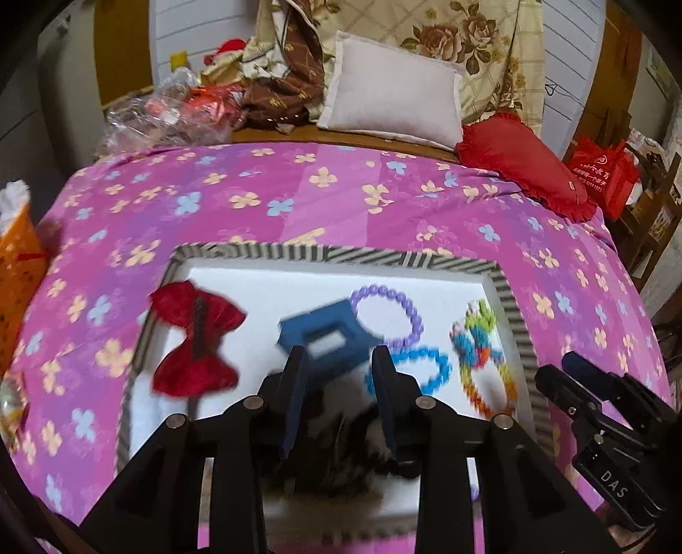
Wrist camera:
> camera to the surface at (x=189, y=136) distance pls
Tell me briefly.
19.4 in from the camera.
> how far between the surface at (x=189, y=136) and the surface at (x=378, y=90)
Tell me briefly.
Somewhere around 19.6 in.
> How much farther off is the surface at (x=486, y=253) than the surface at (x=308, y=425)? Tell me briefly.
Approximately 5.5 in.
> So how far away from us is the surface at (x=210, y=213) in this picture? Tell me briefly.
The surface at (x=210, y=213) sits about 12.0 in away.
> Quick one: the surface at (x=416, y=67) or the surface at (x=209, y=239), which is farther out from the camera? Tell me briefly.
It's the surface at (x=416, y=67).
